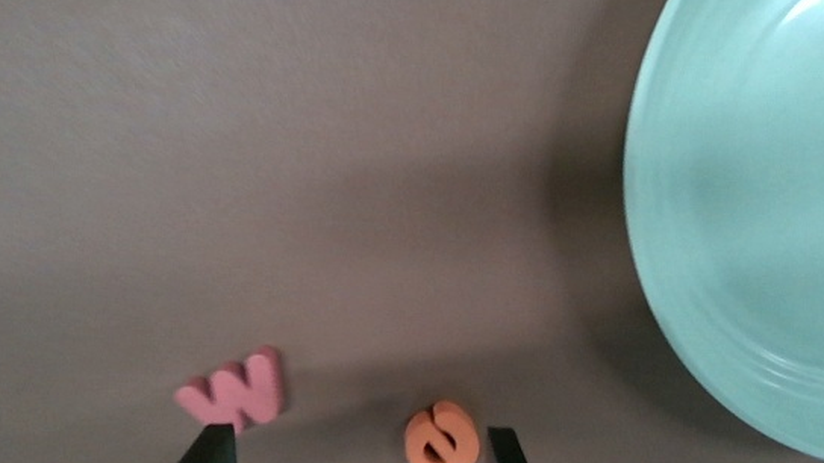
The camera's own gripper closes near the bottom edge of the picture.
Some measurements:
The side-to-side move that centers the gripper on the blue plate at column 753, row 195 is 12.2 centimeters to the right.
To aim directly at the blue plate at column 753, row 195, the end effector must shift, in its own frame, up.
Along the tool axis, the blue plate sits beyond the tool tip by 2.7 centimeters.
